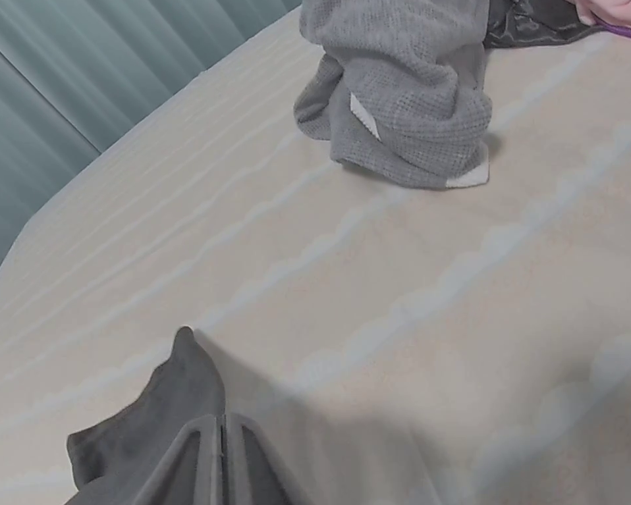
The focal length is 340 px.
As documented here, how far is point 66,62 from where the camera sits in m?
0.975

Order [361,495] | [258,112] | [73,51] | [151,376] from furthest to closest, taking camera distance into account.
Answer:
[73,51] > [258,112] > [151,376] > [361,495]

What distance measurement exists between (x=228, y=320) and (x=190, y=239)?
123 mm

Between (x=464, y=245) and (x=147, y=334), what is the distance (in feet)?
0.761

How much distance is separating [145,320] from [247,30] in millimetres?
1280

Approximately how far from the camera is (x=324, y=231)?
237mm

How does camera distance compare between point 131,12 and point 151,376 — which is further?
point 131,12

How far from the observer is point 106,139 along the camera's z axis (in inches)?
47.99

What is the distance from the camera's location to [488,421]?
0.421 ft

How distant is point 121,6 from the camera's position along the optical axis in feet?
3.070

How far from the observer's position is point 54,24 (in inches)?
34.21

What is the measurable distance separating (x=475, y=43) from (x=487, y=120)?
5.11 inches

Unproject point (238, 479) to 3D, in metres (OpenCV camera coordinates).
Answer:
(-0.014, 0.049, 0.064)

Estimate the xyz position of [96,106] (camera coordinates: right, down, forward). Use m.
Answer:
(-0.860, -0.609, 1.124)

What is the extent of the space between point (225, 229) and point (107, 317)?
15.2 cm

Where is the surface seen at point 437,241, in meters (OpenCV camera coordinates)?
(0.068, -0.006, 0.193)

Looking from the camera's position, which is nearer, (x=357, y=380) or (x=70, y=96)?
(x=357, y=380)

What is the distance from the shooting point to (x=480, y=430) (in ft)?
0.418

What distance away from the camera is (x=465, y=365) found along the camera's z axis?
0.147 metres

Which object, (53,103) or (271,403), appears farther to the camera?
(53,103)

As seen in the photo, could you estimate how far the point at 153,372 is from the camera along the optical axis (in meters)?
0.199

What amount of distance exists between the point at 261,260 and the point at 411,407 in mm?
144

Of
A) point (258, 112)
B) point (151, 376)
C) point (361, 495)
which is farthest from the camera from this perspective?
point (258, 112)
